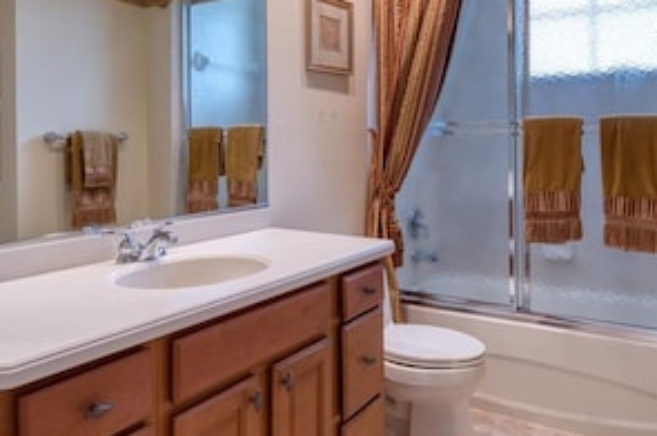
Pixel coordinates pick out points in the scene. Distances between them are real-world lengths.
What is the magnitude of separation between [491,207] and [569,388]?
84cm

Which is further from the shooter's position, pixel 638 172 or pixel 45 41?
pixel 638 172

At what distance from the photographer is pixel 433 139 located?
2.86 m

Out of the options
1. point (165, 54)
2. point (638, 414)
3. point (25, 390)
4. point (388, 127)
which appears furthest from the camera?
point (388, 127)

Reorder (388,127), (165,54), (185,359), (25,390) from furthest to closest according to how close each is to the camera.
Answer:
1. (388,127)
2. (165,54)
3. (185,359)
4. (25,390)

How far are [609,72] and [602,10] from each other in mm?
273

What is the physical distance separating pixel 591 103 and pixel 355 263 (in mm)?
1378

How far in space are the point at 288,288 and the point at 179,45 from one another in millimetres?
975

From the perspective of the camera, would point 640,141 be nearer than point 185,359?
No

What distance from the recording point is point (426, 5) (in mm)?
2616

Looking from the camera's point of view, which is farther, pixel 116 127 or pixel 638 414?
pixel 638 414

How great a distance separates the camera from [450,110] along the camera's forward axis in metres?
2.78

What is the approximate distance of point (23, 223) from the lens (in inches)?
64.2

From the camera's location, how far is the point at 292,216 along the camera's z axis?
97.4 inches

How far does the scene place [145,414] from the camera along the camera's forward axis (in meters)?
1.26

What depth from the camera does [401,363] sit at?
2217mm

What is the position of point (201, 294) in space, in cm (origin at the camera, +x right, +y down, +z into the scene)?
(-28, 16, 139)

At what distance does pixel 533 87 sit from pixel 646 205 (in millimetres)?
708

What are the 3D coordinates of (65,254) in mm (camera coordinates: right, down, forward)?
(-723, 86, 1712)

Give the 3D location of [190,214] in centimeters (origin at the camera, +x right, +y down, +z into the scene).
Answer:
(-47, -3, 207)

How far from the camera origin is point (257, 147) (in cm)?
227

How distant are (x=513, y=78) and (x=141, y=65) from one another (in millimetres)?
1623

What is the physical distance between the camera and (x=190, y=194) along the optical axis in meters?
2.08
